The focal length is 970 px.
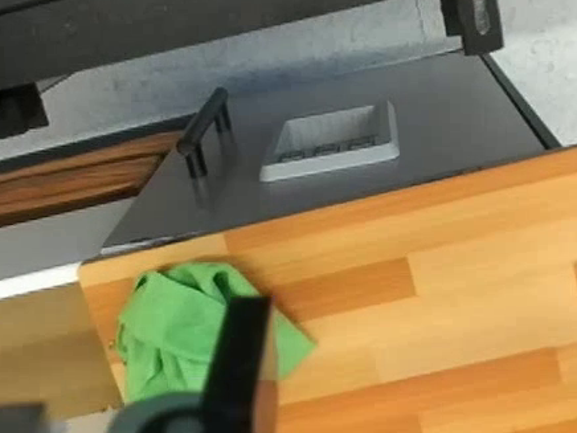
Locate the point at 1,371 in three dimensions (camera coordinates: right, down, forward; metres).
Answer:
(-0.237, 0.129, 0.835)

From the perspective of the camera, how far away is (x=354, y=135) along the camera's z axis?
853mm

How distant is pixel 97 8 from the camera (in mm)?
488

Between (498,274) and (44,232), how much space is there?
38.7 centimetres

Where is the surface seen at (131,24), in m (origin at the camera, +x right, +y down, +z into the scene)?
(-0.076, -0.095, 0.489)

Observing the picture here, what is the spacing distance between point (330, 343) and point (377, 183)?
0.117m

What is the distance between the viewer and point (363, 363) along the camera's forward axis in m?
0.678

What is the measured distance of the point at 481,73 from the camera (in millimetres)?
982

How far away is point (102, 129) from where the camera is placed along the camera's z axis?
125.9 cm

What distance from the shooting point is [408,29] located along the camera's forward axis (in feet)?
3.821

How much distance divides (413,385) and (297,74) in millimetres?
604

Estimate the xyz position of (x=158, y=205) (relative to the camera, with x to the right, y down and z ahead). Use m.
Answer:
(-0.101, -0.008, 0.775)

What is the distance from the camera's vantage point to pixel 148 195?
2.700 ft

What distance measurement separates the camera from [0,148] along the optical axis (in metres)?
1.283

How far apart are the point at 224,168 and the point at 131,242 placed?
167 mm

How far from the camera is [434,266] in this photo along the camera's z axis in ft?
2.125

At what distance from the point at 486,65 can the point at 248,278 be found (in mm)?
479
